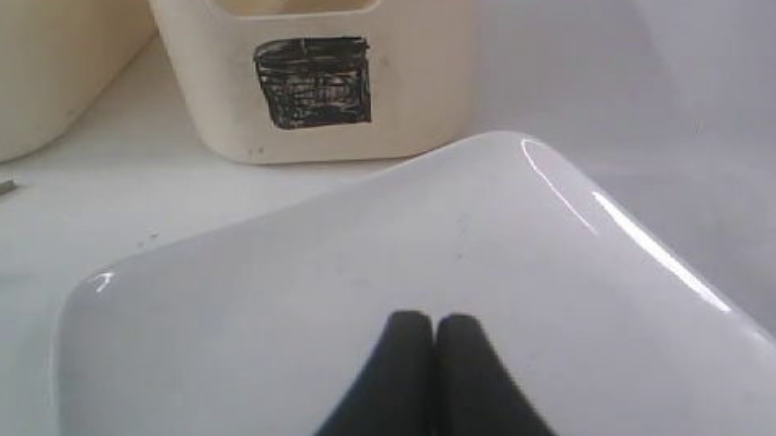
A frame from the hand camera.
| approach-axis distance from the gripper tips to the large white plate at (x=612, y=334) | 17.3 centimeters |
